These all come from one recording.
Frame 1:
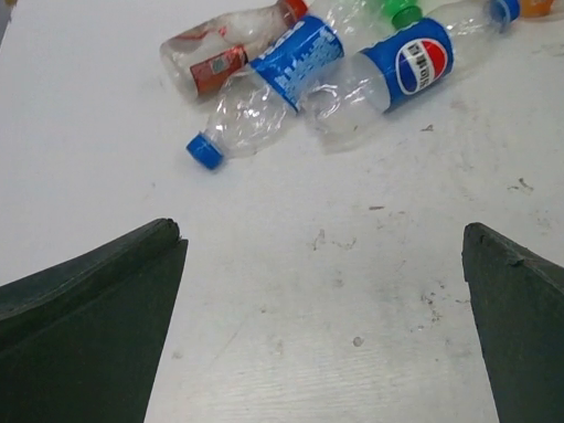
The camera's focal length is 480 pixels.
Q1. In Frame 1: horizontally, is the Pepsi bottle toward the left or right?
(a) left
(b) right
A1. b

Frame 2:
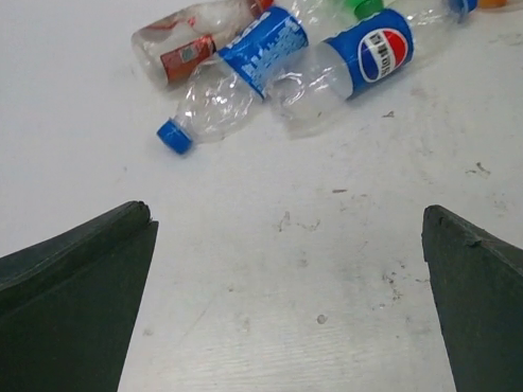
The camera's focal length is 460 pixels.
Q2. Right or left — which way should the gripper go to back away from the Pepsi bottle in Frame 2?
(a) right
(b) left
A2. b

